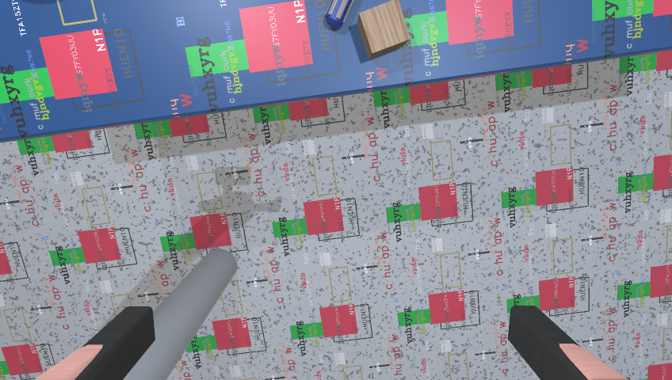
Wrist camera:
Q: gripper has to go right for the cube? True or false?
A: true
Q: To point my fingers straight at the cube, up or down in my image?
A: up
Q: Question for the scene: gripper goes 13 centimeters ahead in its facing direction — is the cube still beyond it? True or false?
A: true
Q: whats the distance gripper tips -> the spot at (x=120, y=11)
No need to be exact.
A: 30 centimeters
Q: How far is the spot at (x=32, y=76) laterally from where the fingertips are? No need to be exact.
A: 24 centimeters to the left
Q: Compute the x-y correction (tool frame, no approach) needed to point the gripper at the spot at (x=312, y=18). No need to be exact.
A: 1 centimeter to the left; 13 centimeters up
Q: how much further forward from the gripper tips to the spot at (x=32, y=76)
No need to be exact.
A: 21 centimeters
